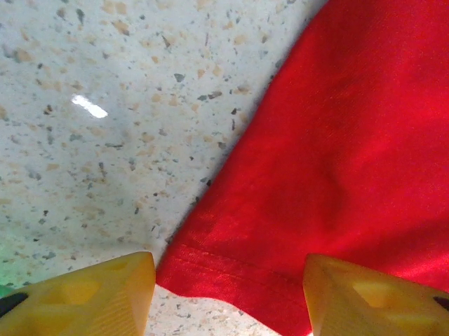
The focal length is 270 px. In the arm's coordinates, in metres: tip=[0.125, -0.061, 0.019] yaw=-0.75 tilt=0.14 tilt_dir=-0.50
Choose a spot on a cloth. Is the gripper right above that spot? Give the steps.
Cloth: pixel (335, 171)
Going straight down, the gripper lands at: (224, 246)
Error right in the image: about 0.039 m
Error up in the image: about 0.029 m
Image right, in the arm's axes = (cos(yaw), sin(yaw)) = (cos(-0.75), sin(-0.75)) = (0.732, -0.682)
Image up, in the arm's axes = (-sin(yaw), cos(yaw)) = (0.682, 0.732)
Move = error right * image right + error up * image up = 0.039 * (0.732, -0.682) + 0.029 * (0.682, 0.732) = (0.048, -0.005) m
New position = tip + move = (0.125, -0.061) + (0.048, -0.005) = (0.173, -0.066) m
Distance to move = sqrt(0.048^2 + (-0.005)^2) = 0.048 m
Lined up (within 0.02 m)? 0.048 >= 0.02, so no
